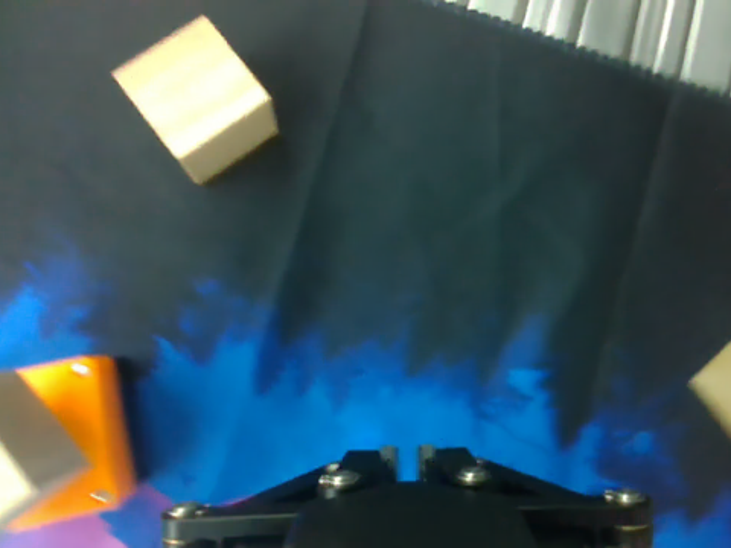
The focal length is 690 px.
Query: Can you tell whether the block at pixel (197, 93) is broader than 14cm? True or false?
Result: false
